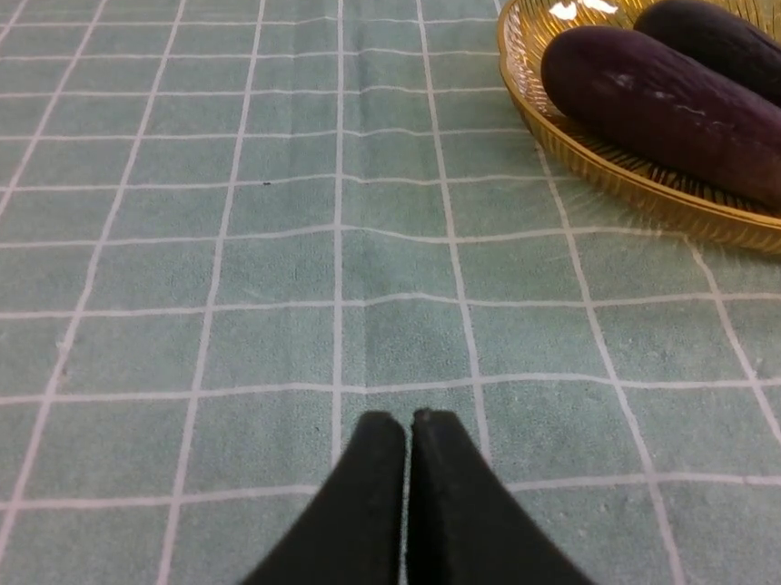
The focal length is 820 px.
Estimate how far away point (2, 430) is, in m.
0.262
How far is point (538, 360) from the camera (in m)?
0.285
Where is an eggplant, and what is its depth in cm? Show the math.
Pixel: (644, 96)
Edge pixels: (707, 181), (752, 91)
Size in the image = √((752 - 707)² + (181 - 91)²) = 101 px
Physical size ≈ 4.1 cm
Depth = focal length · physical size / size in the image = 820 · 4.1 / 101 = 33.3 cm
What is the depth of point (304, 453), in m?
0.256
